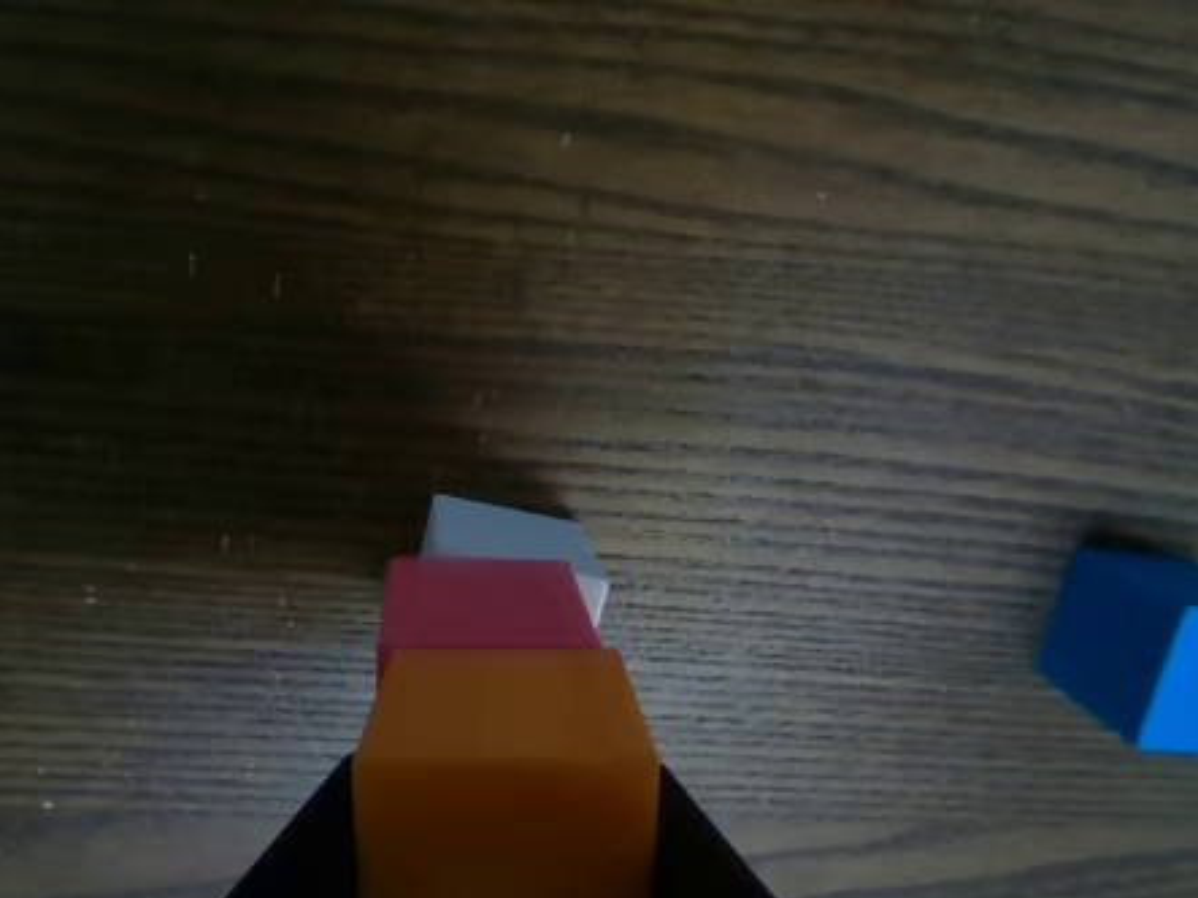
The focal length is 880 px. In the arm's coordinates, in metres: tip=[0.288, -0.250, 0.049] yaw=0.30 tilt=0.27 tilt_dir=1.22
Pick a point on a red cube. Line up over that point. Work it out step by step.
Red cube: at (488, 607)
Spot straight below the gripper: (496, 813)
Gap right in the image ≈ 0.001 m
Gap up in the image ≈ 0.016 m
Image right, in the arm's axes = (cos(yaw), sin(yaw)) = (cos(0.30), sin(0.30)) = (0.955, 0.296)
Image up, in the arm's axes = (-sin(yaw), cos(yaw)) = (-0.296, 0.955)
Move = gap right · image right + gap up · image up = 0.001 · (0.955, 0.296) + 0.016 · (-0.296, 0.955) = (-0.004, 0.016) m
Goal = tip + move = (0.288, -0.250) + (-0.004, 0.016) = (0.284, -0.234) m
Distance to move = √((-0.004)² + 0.016²) = 0.016 m
Lined up already (within 0.02 m)? 0.016 < 0.02, so yes
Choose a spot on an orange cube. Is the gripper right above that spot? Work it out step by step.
Orange cube: at (507, 785)
Spot straight below the gripper: (496, 813)
Gap right in the image ≈ -0.001 m
Gap up in the image ≈ 0.014 m
Image right, in the arm's axes = (cos(yaw), sin(yaw)) = (cos(0.30), sin(0.30)) = (0.955, 0.296)
Image up, in the arm's axes = (-sin(yaw), cos(yaw)) = (-0.296, 0.955)
Move = gap right · image right + gap up · image up = -0.001 · (0.955, 0.296) + 0.014 · (-0.296, 0.955) = (-0.005, 0.013) m
Goal = tip + move = (0.288, -0.250) + (-0.005, 0.013) = (0.283, -0.237) m
Distance to move = √((-0.005)² + 0.013²) = 0.014 m
Lined up (within 0.02 m)? 0.014 < 0.02, so yes
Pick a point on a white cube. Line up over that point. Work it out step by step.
White cube: at (520, 531)
Spot straight below the gripper: (496, 813)
Gap right in the image ≈ 0.009 m
Gap up in the image ≈ 0.016 m
Image right, in the arm's axes = (cos(yaw), sin(yaw)) = (cos(0.30), sin(0.30)) = (0.955, 0.296)
Image up, in the arm's axes = (-sin(yaw), cos(yaw)) = (-0.296, 0.955)
Move = gap right · image right + gap up · image up = 0.009 · (0.955, 0.296) + 0.016 · (-0.296, 0.955) = (0.004, 0.018) m
Goal = tip + move = (0.288, -0.250) + (0.004, 0.018) = (0.292, -0.232) m
Distance to move = √(0.004² + 0.018²) = 0.018 m
Lined up already (within 0.02 m)? 0.018 < 0.02, so yes
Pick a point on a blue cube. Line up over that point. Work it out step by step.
Blue cube: at (1183, 645)
Spot straight below the gripper: (496, 813)
Gap right in the image ≈ 0.112 m
Gap up in the image ≈ 0.000 m
Image right, in the arm's axes = (cos(yaw), sin(yaw)) = (cos(0.30), sin(0.30)) = (0.955, 0.296)
Image up, in the arm's axes = (-sin(yaw), cos(yaw)) = (-0.296, 0.955)
Move = gap right · image right + gap up · image up = 0.112 · (0.955, 0.296) + 0.000 · (-0.296, 0.955) = (0.107, 0.033) m
Goal = tip + move = (0.288, -0.250) + (0.107, 0.033) = (0.395, -0.217) m
Distance to move = √(0.107² + 0.033²) = 0.112 m
Lined up already (within 0.02 m)? 0.112 ≥ 0.02, so no
